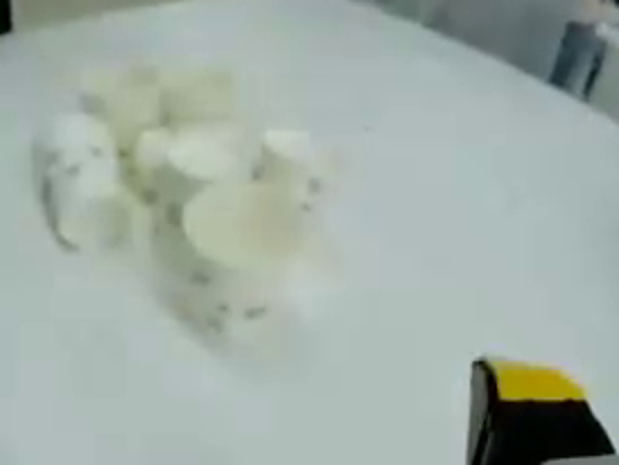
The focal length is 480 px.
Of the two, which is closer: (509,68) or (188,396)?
(188,396)

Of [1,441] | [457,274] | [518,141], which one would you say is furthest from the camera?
[518,141]

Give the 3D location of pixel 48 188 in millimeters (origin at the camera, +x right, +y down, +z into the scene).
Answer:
(-190, -29, 315)

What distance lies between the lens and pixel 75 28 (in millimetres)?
646

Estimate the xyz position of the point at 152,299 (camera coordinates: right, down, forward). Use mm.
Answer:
(-104, 47, 312)

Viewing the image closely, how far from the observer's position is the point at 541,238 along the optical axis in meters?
0.483

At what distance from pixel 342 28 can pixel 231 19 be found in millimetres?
230

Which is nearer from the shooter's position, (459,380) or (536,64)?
(459,380)

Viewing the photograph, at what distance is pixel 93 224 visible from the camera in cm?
31.7

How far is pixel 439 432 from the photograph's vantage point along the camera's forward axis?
0.288 metres

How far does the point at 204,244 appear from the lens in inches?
9.88

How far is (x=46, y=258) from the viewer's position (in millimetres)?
309

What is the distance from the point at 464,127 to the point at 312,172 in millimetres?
390

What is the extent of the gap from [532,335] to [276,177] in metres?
0.253

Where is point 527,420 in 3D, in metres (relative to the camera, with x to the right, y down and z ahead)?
(0.049, 0.041, 0.090)

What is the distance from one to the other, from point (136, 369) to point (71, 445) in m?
0.065

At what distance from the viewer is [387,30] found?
3.186ft

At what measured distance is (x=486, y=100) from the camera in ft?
2.507

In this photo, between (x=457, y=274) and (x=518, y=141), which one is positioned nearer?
(x=457, y=274)

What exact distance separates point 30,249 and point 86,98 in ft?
0.439

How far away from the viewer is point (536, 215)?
1.695 feet

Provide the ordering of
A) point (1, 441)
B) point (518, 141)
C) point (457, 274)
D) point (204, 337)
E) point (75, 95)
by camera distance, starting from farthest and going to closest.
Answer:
1. point (518, 141)
2. point (75, 95)
3. point (457, 274)
4. point (204, 337)
5. point (1, 441)

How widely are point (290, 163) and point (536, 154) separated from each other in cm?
47.1
